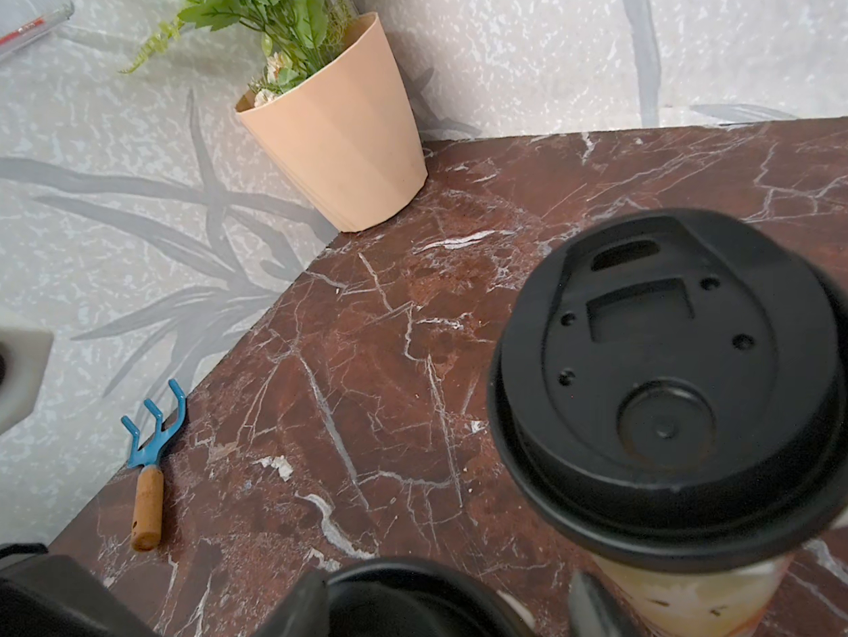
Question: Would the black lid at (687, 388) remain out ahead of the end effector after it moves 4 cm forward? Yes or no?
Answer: No.

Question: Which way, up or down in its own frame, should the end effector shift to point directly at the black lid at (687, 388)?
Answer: Up.

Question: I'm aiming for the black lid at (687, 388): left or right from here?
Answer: Right.

